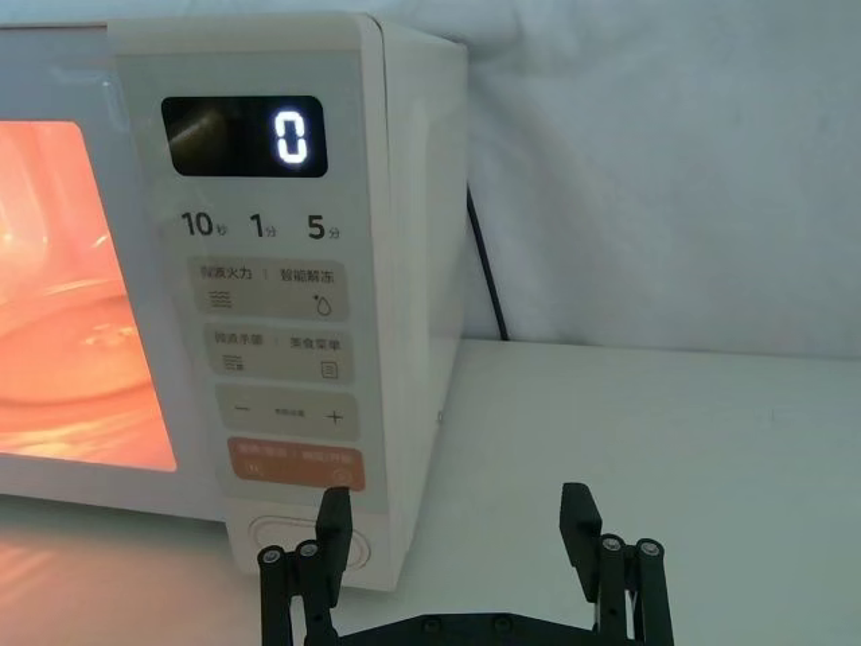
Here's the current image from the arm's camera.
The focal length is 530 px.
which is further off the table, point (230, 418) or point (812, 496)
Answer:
Point (230, 418) is higher.
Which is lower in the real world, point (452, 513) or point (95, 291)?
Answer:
It's point (452, 513).
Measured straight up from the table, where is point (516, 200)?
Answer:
It's 128 millimeters up.
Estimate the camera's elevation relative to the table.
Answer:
The camera is at 239 millimeters.
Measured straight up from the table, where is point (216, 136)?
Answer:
It's 217 millimeters up.
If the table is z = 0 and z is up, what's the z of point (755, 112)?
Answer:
Its height is 199 millimeters.
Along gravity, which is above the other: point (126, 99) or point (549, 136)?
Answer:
Point (126, 99) is higher.
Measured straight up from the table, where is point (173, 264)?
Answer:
It's 175 millimeters up.
